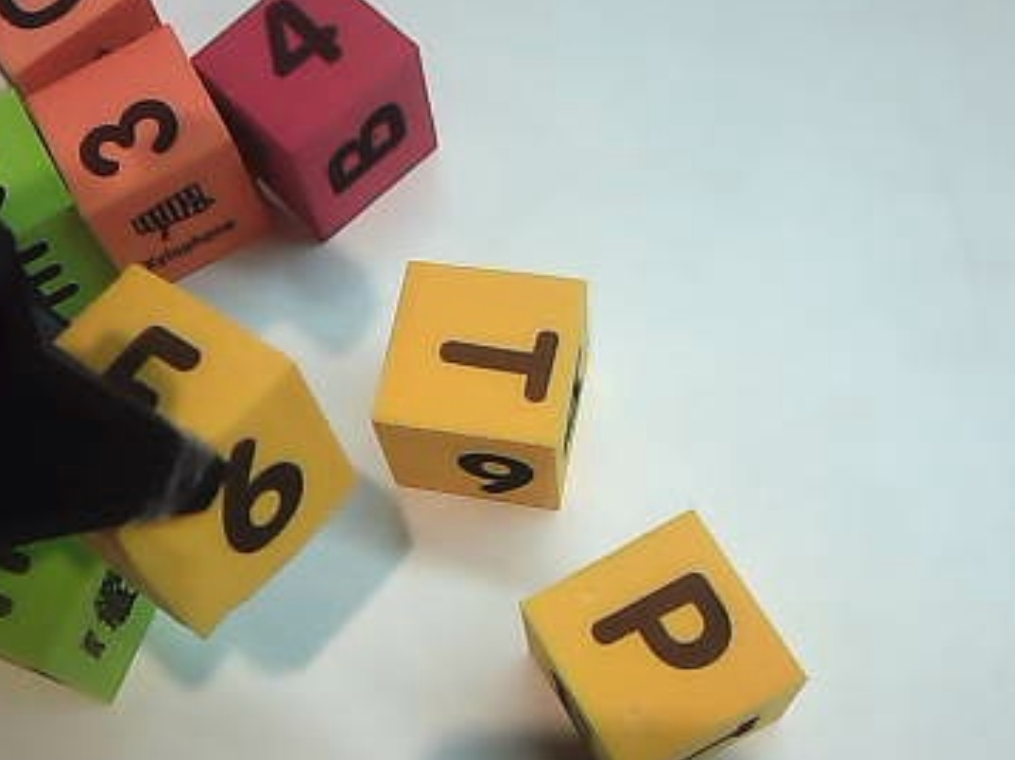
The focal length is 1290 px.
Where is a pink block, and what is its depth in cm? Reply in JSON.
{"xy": [318, 92], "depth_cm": 38.3}
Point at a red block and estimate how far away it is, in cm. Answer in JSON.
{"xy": [49, 1], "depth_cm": 41.3}
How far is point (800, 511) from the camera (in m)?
0.369
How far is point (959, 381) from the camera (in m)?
0.372
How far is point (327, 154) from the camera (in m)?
0.391
